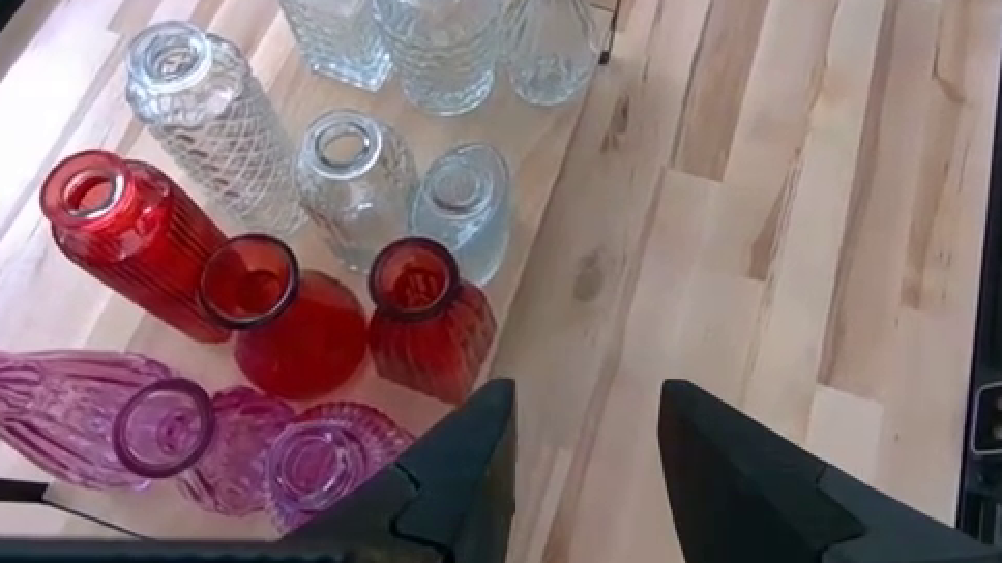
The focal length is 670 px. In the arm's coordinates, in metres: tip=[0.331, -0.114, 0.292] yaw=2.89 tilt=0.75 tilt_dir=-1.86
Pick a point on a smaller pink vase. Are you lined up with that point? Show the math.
Smaller pink vase: at (346, 441)
Going straight down, the gripper lands at: (538, 531)
Error right in the picture ≈ -0.077 m
Error up in the picture ≈ 0.022 m
Picture right, in the arm's axes = (cos(yaw), sin(yaw)) = (cos(2.89), sin(2.89)) = (-0.969, 0.249)
Picture up, in the arm's axes = (-sin(yaw), cos(yaw)) = (-0.249, -0.969)
Move = error right × picture right + error up × picture up = -0.077 × (-0.969, 0.249) + 0.022 × (-0.249, -0.969) = (0.069, -0.040) m
New position = tip + move = (0.331, -0.114) + (0.069, -0.040) = (0.400, -0.154) m
Length of the move = √(0.069² + (-0.040)²) = 0.080 m
Lined up (within 0.02 m)? 0.080 ≥ 0.02, so no
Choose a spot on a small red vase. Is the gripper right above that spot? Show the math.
Small red vase: at (290, 309)
Going straight down, the gripper lands at: (538, 531)
Error right in the picture ≈ -0.111 m
Error up in the picture ≈ 0.081 m
Picture right, in the arm's axes = (cos(yaw), sin(yaw)) = (cos(2.89), sin(2.89)) = (-0.969, 0.249)
Picture up, in the arm's axes = (-sin(yaw), cos(yaw)) = (-0.249, -0.969)
Move = error right × picture right + error up × picture up = -0.111 × (-0.969, 0.249) + 0.081 × (-0.249, -0.969) = (0.087, -0.106) m
New position = tip + move = (0.331, -0.114) + (0.087, -0.106) = (0.418, -0.220) m
Length of the move = √(0.087² + (-0.106)²) = 0.137 m
Lined up (within 0.02 m)? 0.137 ≥ 0.02, so no
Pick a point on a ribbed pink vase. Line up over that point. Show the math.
Ribbed pink vase: at (46, 398)
Going straight down, the gripper lands at: (538, 531)
Error right in the picture ≈ -0.207 m
Error up in the picture ≈ 0.043 m
Picture right, in the arm's axes = (cos(yaw), sin(yaw)) = (cos(2.89), sin(2.89)) = (-0.969, 0.249)
Picture up, in the arm's axes = (-sin(yaw), cos(yaw)) = (-0.249, -0.969)
Move = error right × picture right + error up × picture up = -0.207 × (-0.969, 0.249) + 0.043 × (-0.249, -0.969) = (0.190, -0.093) m
New position = tip + move = (0.331, -0.114) + (0.190, -0.093) = (0.521, -0.207) m
Length of the move = √(0.190² + (-0.093)²) = 0.212 m
Lined up before moving (within 0.02 m)? 0.212 ≥ 0.02, so no
